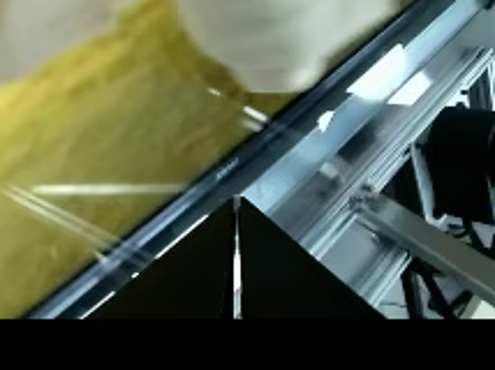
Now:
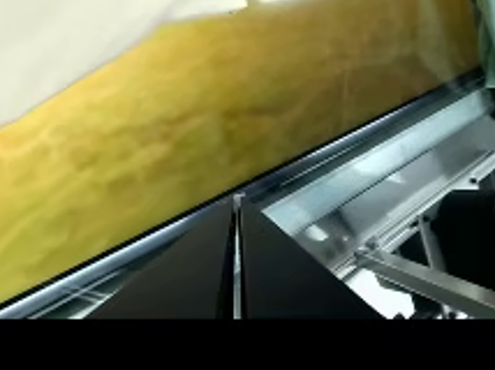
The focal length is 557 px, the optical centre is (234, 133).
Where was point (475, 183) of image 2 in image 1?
[465, 95]
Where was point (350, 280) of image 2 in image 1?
[346, 228]
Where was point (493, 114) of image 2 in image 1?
[488, 6]
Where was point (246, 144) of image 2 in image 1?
[241, 106]
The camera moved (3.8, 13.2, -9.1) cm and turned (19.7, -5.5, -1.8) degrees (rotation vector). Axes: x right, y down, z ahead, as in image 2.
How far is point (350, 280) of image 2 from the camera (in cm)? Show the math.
In image 1: (346, 228)
Lens distortion: small
Corrected for the turn = (346, 228) rotated by (-19.7, 5.5, 1.8) degrees = (416, 458)
Disparity in y = 458 - 280 = 178 px
Pixels from centre = 458 - 133 = 325 px
Depth = (focal length · move down - pixels from centre · move ahead) / disparity = (557 · 13.2 - 325 · (-9.1)) / 178 = (7352.4 - (-2957.5)) / 178 = 10309.9 / 178 = 57.9 cm
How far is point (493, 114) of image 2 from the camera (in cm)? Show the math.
In image 1: (488, 6)
Lens distortion: small
Corrected for the turn = (488, 6) rotated by (-19.7, 5.5, 1.8) degrees = (552, 208)
Disparity in y = 208 - 114 = 94 px
Pixels from centre = 208 - 133 = 75 px
Depth = (focal length · move down - pixels from centre · move ahead) / disparity = (557 · 13.2 - 75 · (-9.1)) / 94 = (7352.4 - (-682.5)) / 94 = 8034.9 / 94 = 85.5 cm
